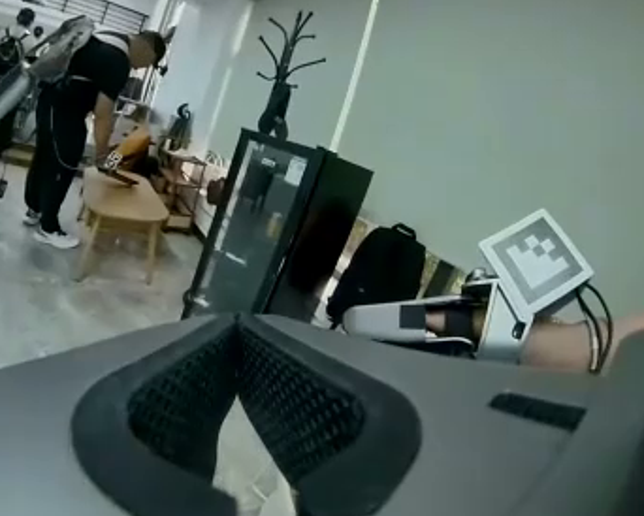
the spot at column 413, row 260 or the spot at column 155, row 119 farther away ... The spot at column 155, row 119.
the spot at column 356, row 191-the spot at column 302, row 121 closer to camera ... The spot at column 356, row 191.
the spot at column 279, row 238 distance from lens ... 1.12 m.
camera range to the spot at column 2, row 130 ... 1.58 m.
